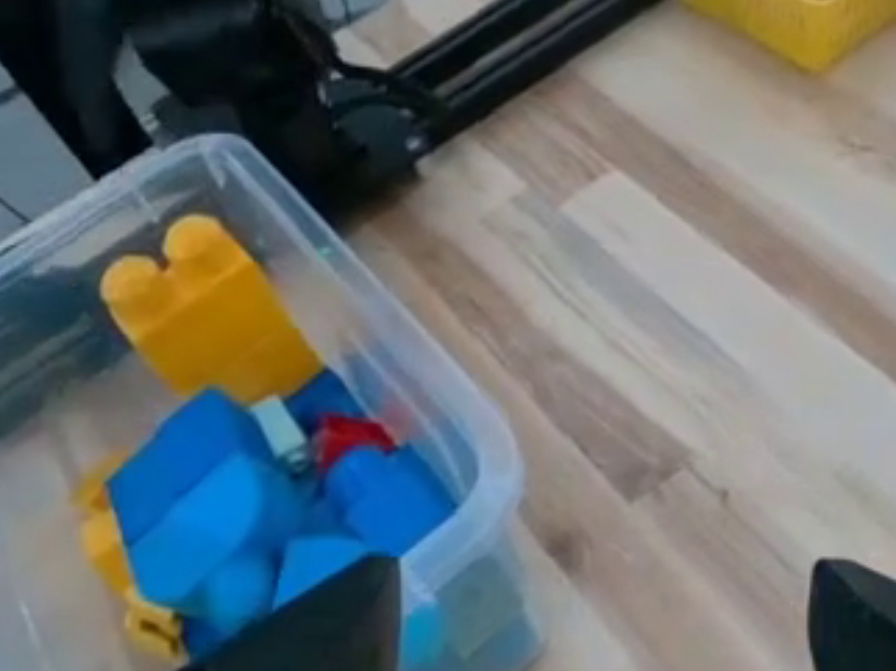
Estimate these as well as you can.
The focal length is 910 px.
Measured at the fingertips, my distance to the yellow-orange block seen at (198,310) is 33.7 centimetres.
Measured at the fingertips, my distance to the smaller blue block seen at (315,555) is 24.0 centimetres.
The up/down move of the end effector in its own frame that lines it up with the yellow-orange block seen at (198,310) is 3.1 centimetres down.
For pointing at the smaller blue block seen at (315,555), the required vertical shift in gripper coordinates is down.
